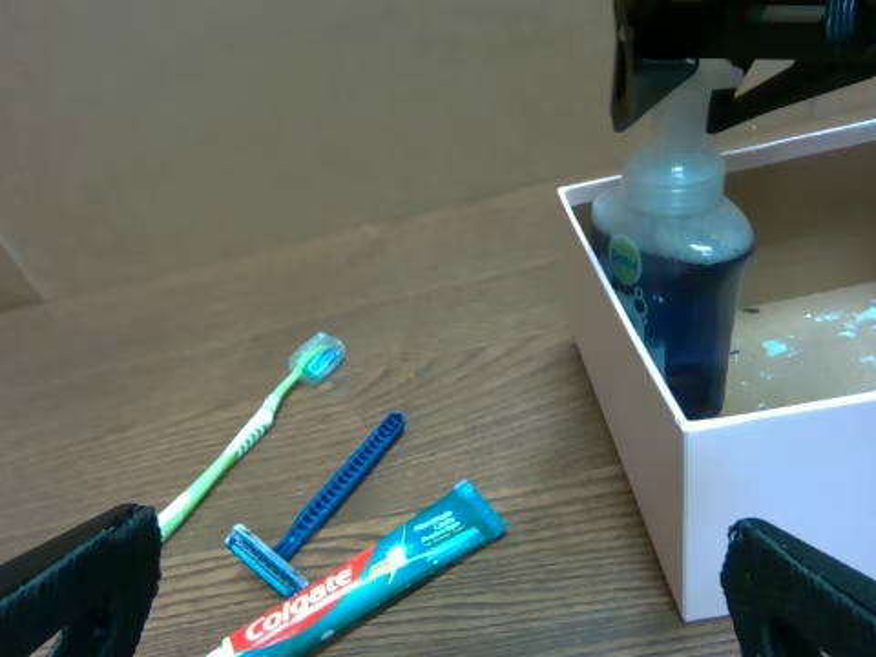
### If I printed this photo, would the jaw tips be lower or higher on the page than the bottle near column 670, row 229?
Lower.

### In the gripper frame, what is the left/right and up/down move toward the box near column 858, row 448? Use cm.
Right by 12.5 cm, then down by 3.6 cm.

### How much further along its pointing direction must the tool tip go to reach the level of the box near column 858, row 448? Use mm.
About 71 mm.

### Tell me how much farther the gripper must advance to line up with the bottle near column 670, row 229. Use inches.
About 6.6 in.

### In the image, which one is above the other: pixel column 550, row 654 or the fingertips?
The fingertips.

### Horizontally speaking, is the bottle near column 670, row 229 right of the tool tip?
Yes.

